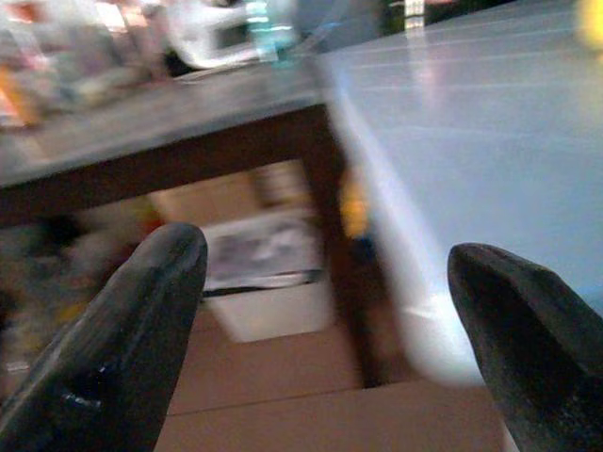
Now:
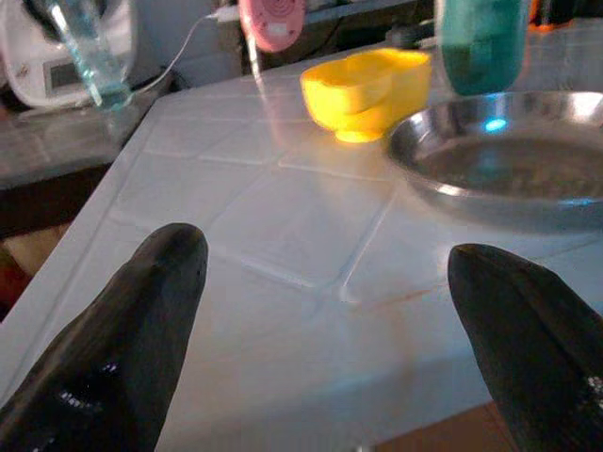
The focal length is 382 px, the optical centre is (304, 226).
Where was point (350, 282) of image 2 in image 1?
out of view
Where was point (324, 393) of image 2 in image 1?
out of view
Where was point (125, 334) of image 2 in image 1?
on the gripper
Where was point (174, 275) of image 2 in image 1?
on the gripper
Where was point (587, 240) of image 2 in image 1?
out of view
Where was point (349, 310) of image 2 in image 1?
out of view
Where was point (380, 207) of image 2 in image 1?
out of view
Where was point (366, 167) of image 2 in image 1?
out of view
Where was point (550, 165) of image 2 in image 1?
out of view
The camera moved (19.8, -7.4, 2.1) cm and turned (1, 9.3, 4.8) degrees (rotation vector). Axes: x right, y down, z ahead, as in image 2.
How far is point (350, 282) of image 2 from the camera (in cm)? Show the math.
In image 1: out of view, so can't triangulate
Estimated depth ≈ 18.2 cm
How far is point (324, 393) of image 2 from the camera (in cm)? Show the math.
In image 1: out of view, so can't triangulate
Estimated depth ≈ 13.5 cm
